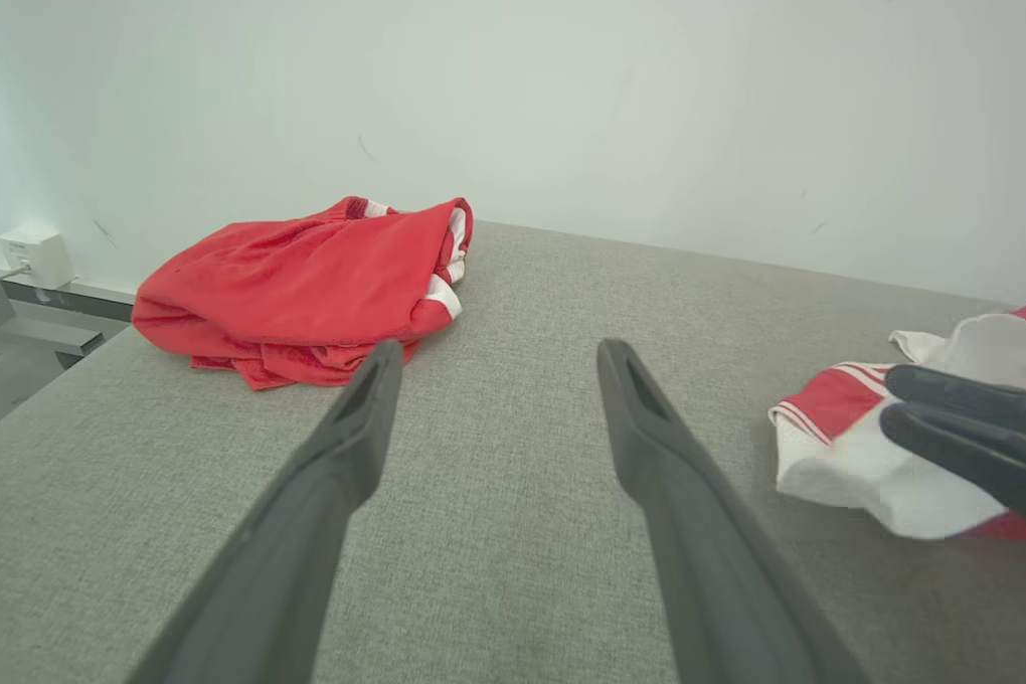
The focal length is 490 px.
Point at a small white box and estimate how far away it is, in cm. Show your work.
Location: (31, 244)
Opposite edges: (25, 226), (48, 288)
Apparent span = sqrt((48 - 25)^2 + (288 - 226)^2) = 66 px
Physical span ≈ 10.9 cm
Distance = focal length * physical span / apparent span = 490 * 10.9 / 66 = 80.9 cm
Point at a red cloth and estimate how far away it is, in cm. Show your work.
Location: (277, 300)
Opposite edges: (146, 336), (465, 263)
Apparent span = sqrt((465 - 146)^2 + (336 - 263)^2) = 327 px
Physical span ≈ 20.0 cm
Distance = focal length * physical span / apparent span = 490 * 20.0 / 327 = 30.0 cm
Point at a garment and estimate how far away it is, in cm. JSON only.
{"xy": [844, 469], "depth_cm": 17.4}
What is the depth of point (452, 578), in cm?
19.0
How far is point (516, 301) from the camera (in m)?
0.344
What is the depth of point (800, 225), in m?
0.590
